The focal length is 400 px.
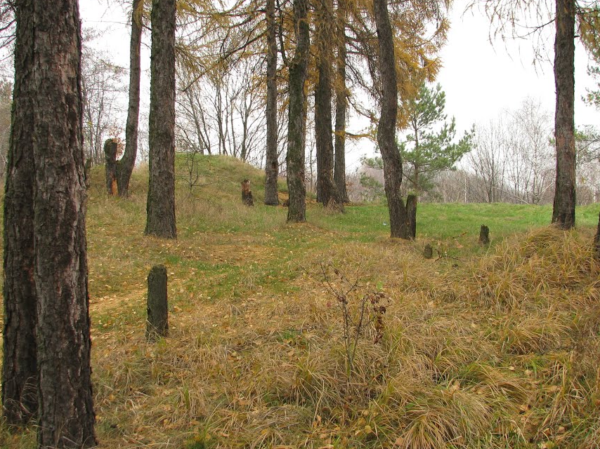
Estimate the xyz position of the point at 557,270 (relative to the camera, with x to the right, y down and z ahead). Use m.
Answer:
(3.09, 0.56, 4.95)

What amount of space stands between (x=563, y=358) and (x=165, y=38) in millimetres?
8399

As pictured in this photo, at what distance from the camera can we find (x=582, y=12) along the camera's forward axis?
24.2ft

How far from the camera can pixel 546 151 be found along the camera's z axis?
37.9 m

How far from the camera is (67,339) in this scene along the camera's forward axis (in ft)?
7.77

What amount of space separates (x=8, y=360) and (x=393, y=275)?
4482 millimetres

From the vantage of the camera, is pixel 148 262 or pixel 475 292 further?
pixel 148 262

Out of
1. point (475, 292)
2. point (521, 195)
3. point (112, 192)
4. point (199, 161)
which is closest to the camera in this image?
point (475, 292)

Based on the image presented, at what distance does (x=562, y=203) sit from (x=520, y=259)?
2.97 meters

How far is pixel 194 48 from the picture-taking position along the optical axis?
1034 cm

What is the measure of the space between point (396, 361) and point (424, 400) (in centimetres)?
53

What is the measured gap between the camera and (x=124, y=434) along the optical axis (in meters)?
2.73

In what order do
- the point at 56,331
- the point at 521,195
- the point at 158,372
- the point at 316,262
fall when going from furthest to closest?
the point at 521,195
the point at 316,262
the point at 158,372
the point at 56,331

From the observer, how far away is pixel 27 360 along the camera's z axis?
2.95m

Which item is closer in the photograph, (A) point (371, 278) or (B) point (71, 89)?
(B) point (71, 89)

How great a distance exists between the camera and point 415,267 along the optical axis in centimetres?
589

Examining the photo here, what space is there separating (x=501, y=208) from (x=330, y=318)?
16.2 meters

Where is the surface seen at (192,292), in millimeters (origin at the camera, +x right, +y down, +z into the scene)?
(-1595, 1009, 5794)

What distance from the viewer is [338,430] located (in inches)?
103

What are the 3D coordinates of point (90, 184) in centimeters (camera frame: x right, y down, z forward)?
(-723, -137, 1339)

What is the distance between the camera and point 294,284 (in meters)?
5.84

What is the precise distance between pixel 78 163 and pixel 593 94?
19242 millimetres
